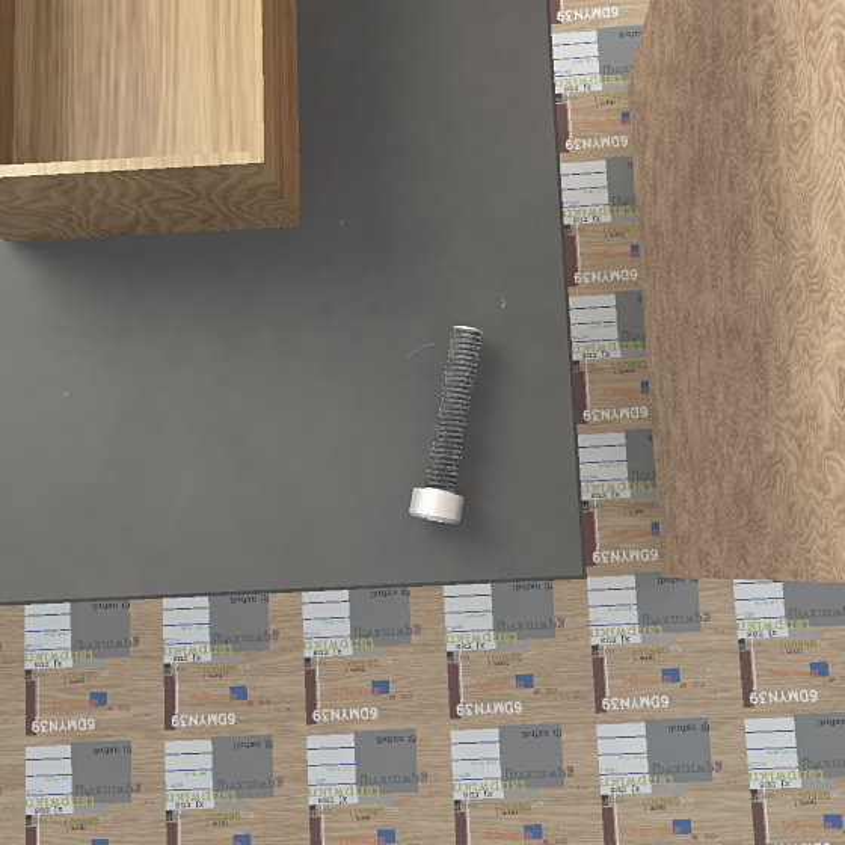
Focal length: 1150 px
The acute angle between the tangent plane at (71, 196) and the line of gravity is 0°.
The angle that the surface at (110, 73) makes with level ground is 0°.
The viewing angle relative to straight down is 8°.
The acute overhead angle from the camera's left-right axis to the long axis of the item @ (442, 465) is 80°.
